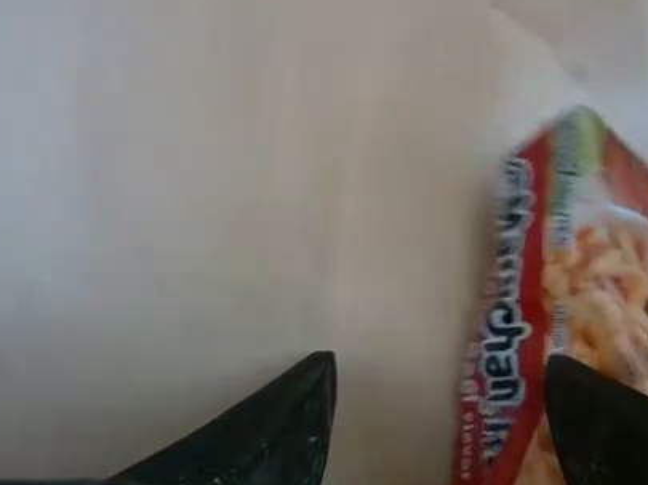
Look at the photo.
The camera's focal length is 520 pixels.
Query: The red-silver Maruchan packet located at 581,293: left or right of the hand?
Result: Right
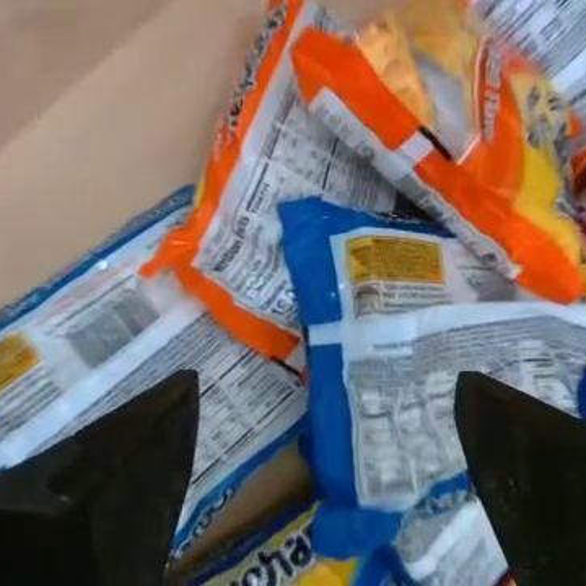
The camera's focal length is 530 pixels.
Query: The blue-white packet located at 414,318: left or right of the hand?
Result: Right
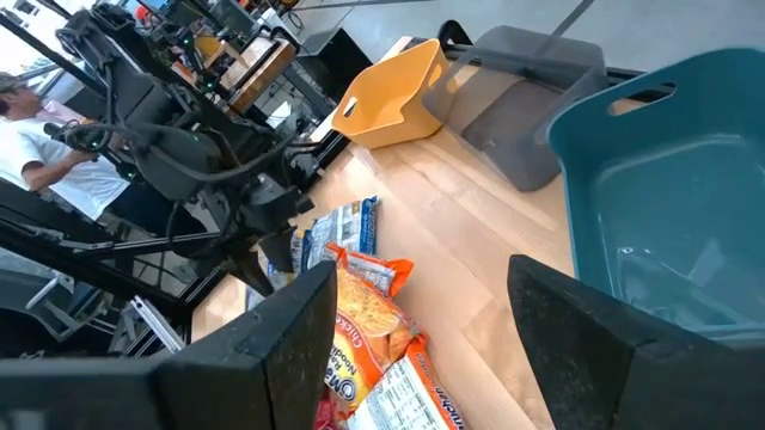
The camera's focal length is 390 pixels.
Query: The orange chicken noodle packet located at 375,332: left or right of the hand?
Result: Left
